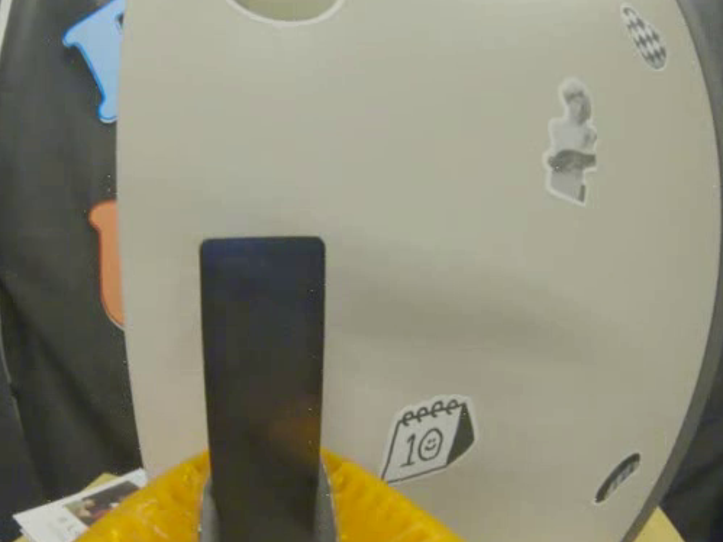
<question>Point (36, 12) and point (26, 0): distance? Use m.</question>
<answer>The estimated distance from point (26, 0) to point (36, 12) is 0.087 m.</answer>
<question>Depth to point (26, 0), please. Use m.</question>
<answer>The depth of point (26, 0) is 0.831 m.</answer>
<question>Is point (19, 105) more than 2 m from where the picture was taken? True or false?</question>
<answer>False</answer>
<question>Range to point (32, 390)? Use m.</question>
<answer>In camera coordinates, point (32, 390) has a depth of 0.931 m.</answer>
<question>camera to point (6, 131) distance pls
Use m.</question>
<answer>In this image, the depth of point (6, 131) is roughly 0.858 m.</answer>
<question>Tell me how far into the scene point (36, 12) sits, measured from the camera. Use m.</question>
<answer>Along the camera's viewing axis, point (36, 12) is 0.839 m out.</answer>
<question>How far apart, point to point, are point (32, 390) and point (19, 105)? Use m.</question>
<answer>Going straight from point (32, 390) to point (19, 105) covers 0.853 m.</answer>
